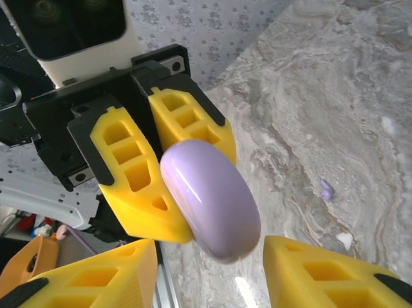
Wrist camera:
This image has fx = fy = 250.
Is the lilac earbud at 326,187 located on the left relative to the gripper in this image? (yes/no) no
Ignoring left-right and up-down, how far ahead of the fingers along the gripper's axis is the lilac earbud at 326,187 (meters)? 0.244
